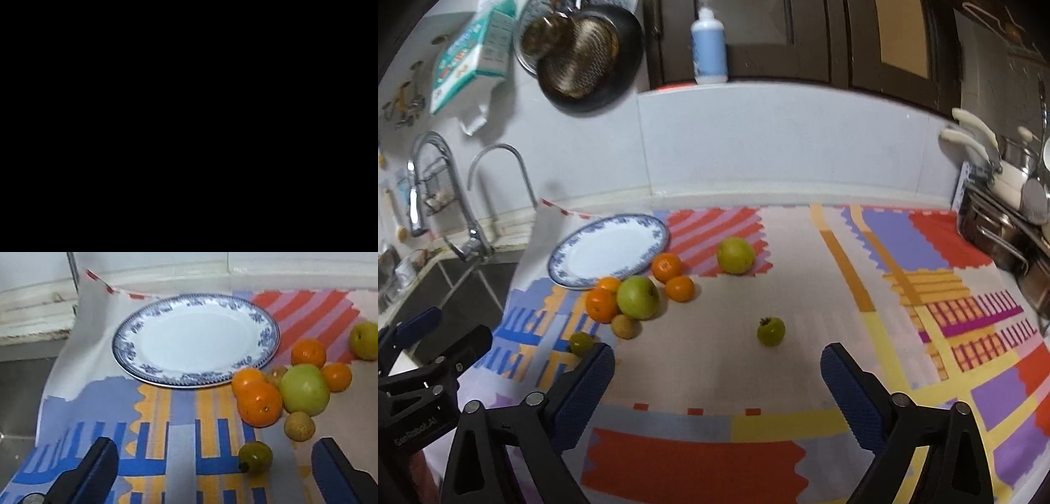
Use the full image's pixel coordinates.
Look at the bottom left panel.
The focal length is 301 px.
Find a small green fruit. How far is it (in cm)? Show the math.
Pixel: (255, 456)
Opposite edges: (249, 474), (260, 441)
Apparent span = sqrt((260 - 249)**2 + (474 - 441)**2) = 35 px
Physical span ~ 2.8 cm
Depth = focal length * physical span / apparent span = 301 * 2.8 / 35 = 24.1 cm
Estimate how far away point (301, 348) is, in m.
0.32
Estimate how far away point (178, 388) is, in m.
0.32
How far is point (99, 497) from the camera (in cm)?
8.7
